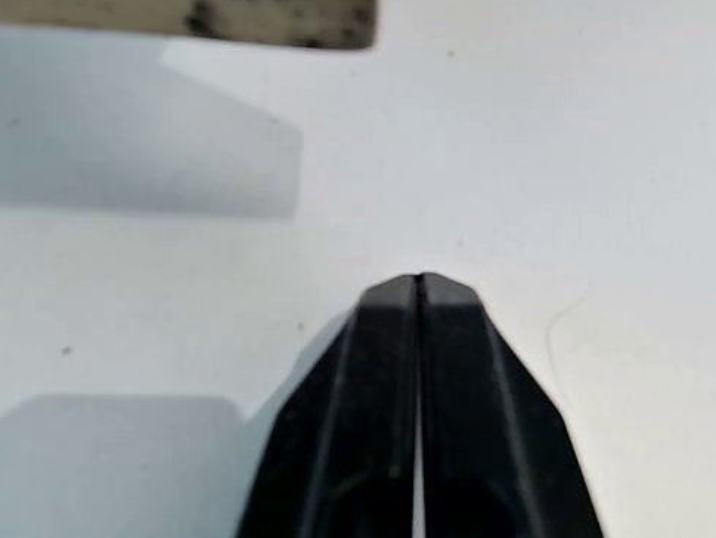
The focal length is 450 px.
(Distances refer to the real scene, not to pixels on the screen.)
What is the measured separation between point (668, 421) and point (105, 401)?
0.108 meters

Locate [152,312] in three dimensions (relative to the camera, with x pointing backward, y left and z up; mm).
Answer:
(-93, 40, -9)

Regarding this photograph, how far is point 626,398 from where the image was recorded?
0.087 meters

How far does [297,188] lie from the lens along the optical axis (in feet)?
0.352

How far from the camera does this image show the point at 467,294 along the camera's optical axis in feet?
0.289

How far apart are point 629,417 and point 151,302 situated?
0.099 metres

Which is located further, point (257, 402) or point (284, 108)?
point (284, 108)

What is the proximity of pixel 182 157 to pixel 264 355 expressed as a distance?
5.2 centimetres

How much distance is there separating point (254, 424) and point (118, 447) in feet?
0.074

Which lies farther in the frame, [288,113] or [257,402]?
[288,113]

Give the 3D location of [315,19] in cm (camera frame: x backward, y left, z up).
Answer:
(-6.3, 0.6, 3.4)

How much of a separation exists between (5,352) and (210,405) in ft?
0.126

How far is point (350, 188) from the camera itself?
0.108 m

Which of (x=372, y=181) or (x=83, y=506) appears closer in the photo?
(x=83, y=506)

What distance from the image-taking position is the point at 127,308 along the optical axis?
94 millimetres

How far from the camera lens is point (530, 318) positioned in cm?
9.5

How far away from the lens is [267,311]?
94mm

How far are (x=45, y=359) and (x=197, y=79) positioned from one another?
0.241 feet

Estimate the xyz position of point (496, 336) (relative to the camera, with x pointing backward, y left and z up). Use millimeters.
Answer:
(-76, -24, -12)

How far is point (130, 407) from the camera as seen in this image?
8.5cm

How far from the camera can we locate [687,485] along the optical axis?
3.11 inches
